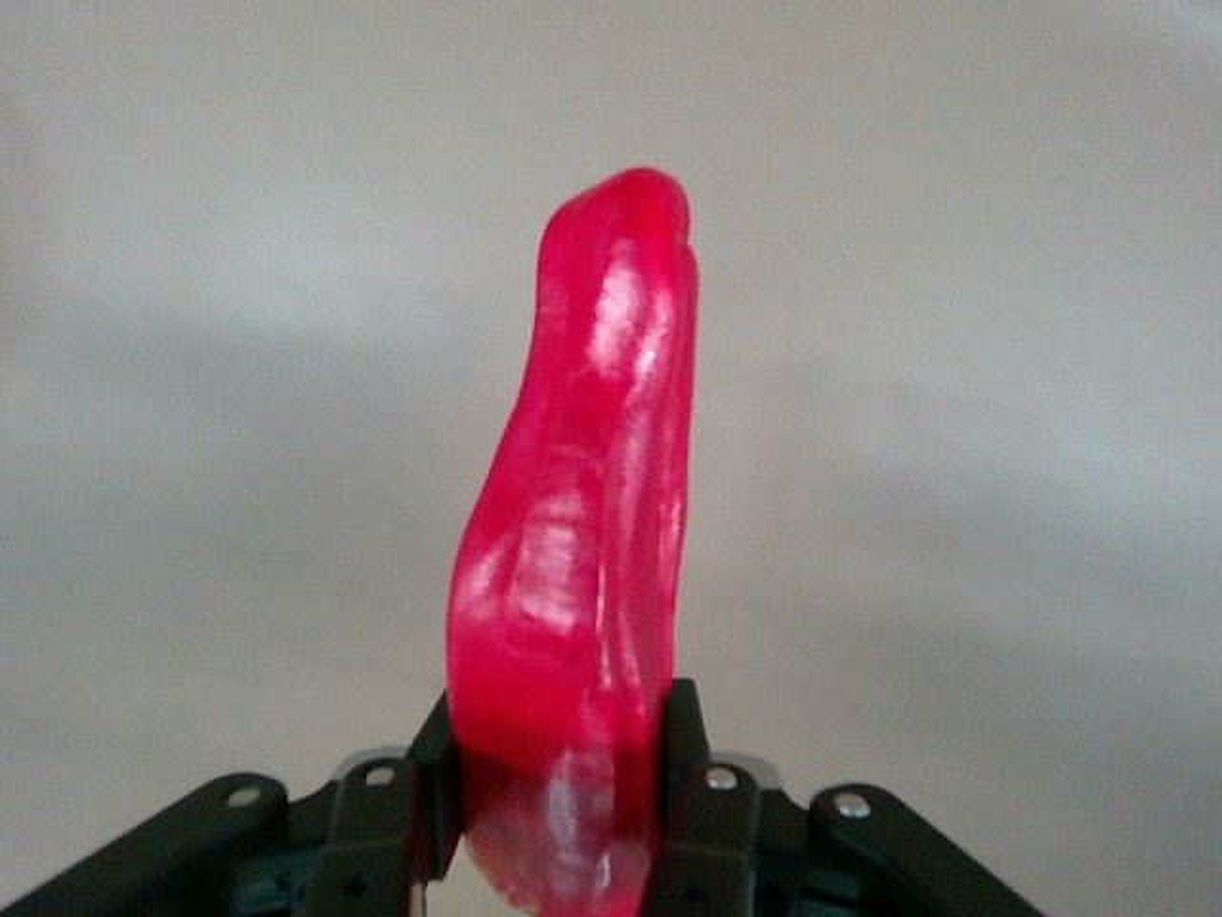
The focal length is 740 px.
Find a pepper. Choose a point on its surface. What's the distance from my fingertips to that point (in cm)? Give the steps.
Where the fingertips would meet: at (570, 746), depth ≈ 16.4 cm
Pepper: at (566, 568), depth ≈ 11.6 cm
Forward = object depth - fingertip depth = 11.6 - 16.4 = -4.8 cm
Right of the fingertips ≈ 0.2 cm
Down from the fingertips ≈ -4.6 cm
Total distance = √(forward² + right² + down²) = √((-4.8)² + 0.2² + (-4.6)²) = 6.7 cm
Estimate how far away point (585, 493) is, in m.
0.115
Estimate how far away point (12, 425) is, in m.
0.347
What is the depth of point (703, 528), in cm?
32.6
